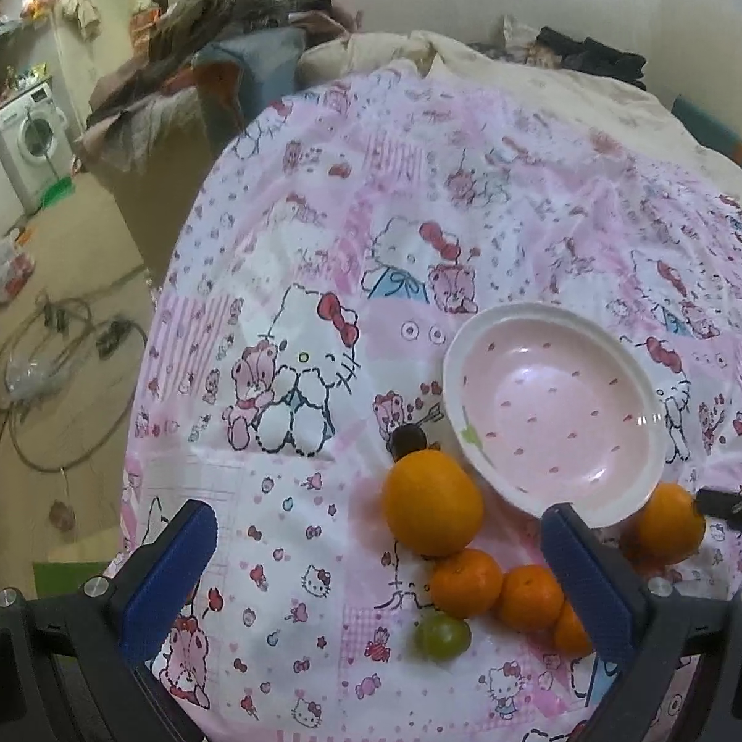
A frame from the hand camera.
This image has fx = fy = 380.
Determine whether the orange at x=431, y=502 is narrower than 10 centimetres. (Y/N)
Y.

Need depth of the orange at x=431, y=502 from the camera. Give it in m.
0.198 metres.

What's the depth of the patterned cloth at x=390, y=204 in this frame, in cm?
39.8 centimetres.

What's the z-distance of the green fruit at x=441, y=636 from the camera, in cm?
17.7 centimetres.

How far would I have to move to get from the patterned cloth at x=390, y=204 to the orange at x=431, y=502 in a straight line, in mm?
342 millimetres.

